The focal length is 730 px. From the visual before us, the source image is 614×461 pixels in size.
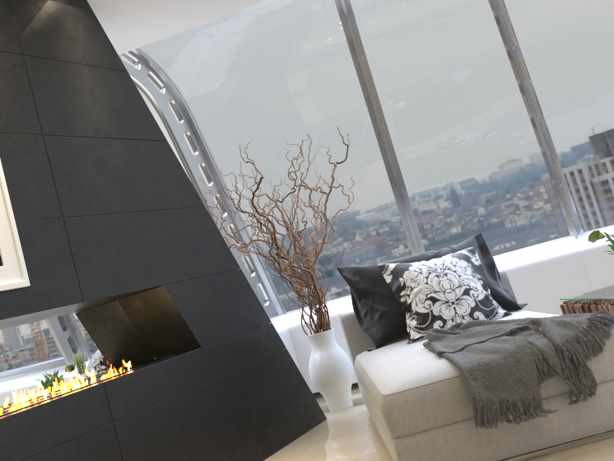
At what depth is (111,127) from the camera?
4065mm

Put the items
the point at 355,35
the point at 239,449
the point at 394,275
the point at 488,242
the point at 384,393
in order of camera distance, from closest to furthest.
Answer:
1. the point at 384,393
2. the point at 239,449
3. the point at 394,275
4. the point at 355,35
5. the point at 488,242

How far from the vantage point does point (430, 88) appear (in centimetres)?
609

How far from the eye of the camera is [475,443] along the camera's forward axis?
123 inches

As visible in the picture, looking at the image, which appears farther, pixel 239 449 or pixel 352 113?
pixel 352 113

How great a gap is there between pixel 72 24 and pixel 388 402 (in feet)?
8.73

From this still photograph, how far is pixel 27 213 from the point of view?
3388 millimetres

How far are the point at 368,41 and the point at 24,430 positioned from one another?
4.18 m

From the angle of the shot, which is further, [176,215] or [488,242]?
[488,242]

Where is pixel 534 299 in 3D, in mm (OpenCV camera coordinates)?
(1772, 534, 5847)

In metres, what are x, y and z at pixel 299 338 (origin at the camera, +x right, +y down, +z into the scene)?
(-0.07, 0.91, 6.18)

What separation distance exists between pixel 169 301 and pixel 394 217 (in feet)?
9.17

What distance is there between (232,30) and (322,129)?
113 cm

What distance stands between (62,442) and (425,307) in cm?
218

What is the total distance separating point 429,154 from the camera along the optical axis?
6237 mm

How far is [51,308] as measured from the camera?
3.36 metres

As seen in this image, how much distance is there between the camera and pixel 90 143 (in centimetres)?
389

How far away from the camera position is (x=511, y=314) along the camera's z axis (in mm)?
4406

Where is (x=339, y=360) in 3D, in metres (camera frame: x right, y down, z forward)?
(0.23, 0.94, 5.37)

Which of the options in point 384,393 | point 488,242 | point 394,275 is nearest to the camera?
point 384,393

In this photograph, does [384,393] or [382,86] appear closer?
[384,393]

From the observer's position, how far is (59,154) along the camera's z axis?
367 cm

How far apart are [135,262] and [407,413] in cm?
168
